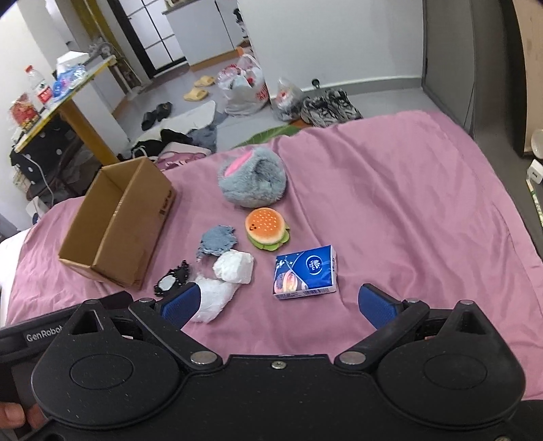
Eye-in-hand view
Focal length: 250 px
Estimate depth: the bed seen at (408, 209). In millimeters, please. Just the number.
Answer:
287
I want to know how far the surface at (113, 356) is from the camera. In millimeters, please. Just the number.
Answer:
48
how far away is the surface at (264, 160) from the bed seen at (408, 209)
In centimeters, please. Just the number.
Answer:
19.7
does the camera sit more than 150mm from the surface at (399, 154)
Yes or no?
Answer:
yes
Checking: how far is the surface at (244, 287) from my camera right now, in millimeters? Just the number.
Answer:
303
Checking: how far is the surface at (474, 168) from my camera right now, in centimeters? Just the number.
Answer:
28.9
